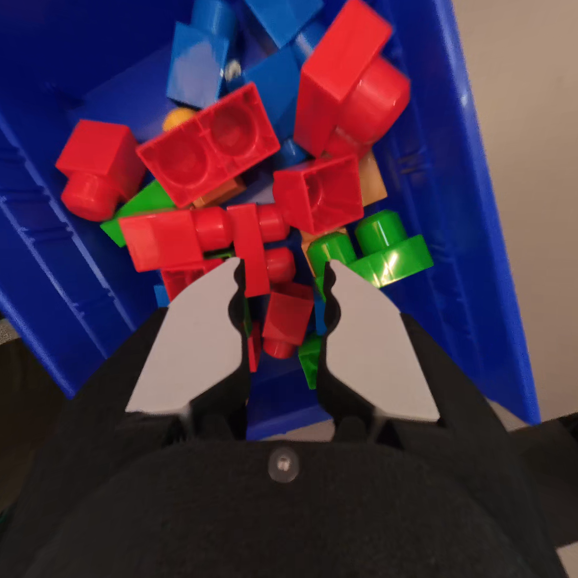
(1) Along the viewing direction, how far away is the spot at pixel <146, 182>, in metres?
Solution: 0.196
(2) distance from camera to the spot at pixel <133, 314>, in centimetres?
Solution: 18.4
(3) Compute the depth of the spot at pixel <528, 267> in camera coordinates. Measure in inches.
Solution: 8.2
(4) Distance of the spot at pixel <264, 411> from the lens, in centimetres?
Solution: 21.4
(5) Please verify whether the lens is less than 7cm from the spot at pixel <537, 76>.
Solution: No
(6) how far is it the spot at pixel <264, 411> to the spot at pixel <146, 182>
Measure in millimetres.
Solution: 200
